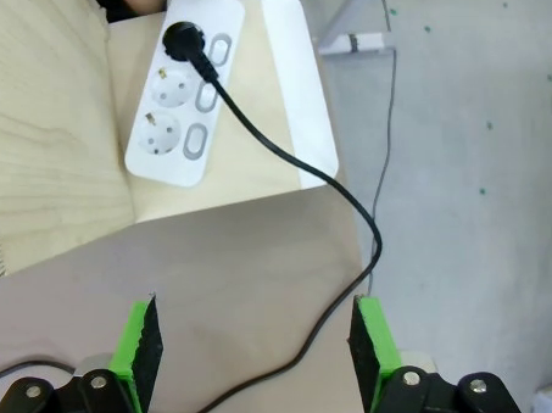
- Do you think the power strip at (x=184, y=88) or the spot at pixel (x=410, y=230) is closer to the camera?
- the power strip at (x=184, y=88)
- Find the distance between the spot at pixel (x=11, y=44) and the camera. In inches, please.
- ~6.3 inches
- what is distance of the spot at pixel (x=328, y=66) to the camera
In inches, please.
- ~55.5 inches
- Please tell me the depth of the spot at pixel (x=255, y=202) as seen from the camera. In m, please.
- ~0.465 meters
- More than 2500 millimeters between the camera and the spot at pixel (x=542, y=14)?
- no
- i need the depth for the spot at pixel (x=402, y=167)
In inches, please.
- ~56.9 inches
